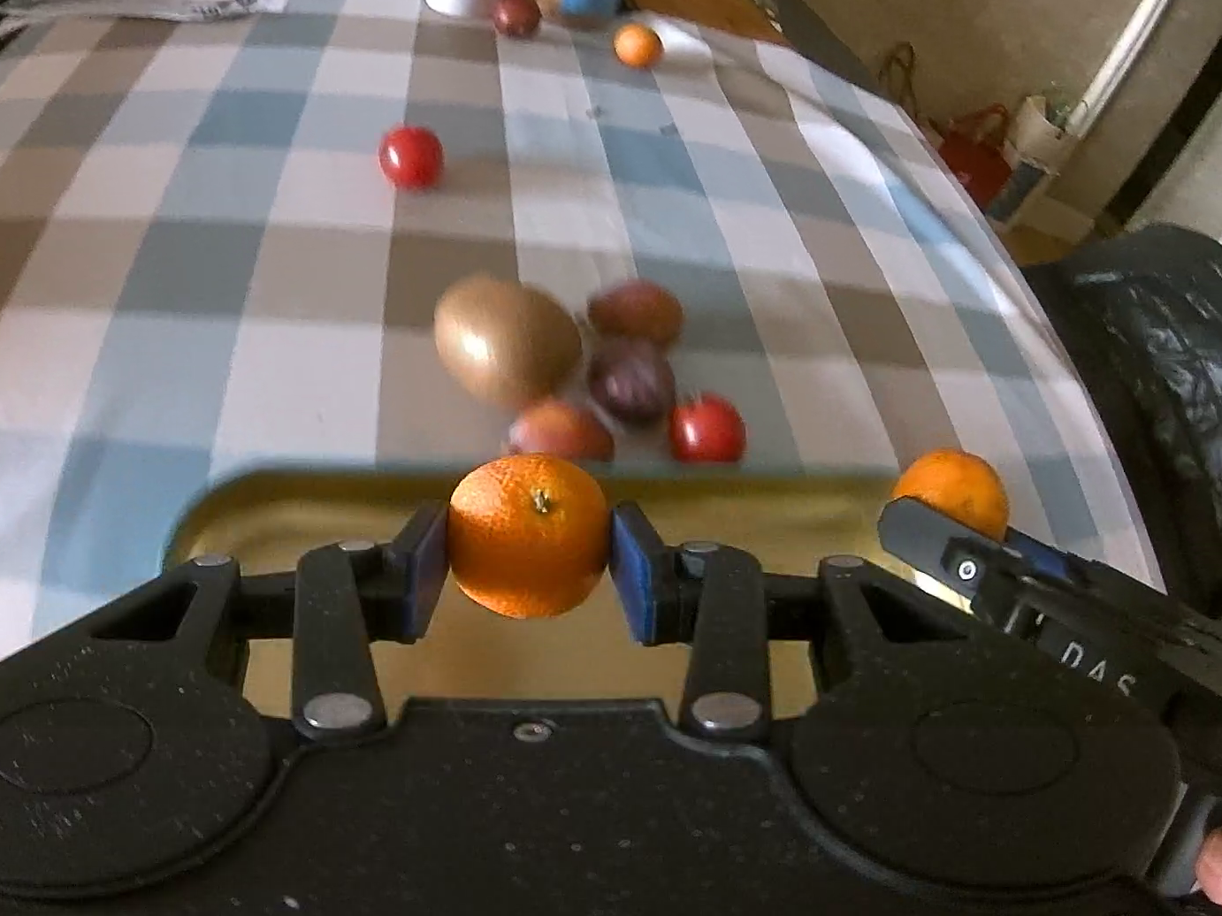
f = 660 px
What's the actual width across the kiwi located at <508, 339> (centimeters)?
6.1 cm
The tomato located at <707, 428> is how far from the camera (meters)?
0.258 m or so.
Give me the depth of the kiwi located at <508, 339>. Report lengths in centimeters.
Approximately 24.6 cm.
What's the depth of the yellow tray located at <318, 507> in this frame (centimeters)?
Depth: 22.3 cm.
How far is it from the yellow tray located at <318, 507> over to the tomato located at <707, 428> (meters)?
My estimate is 0.152 m.
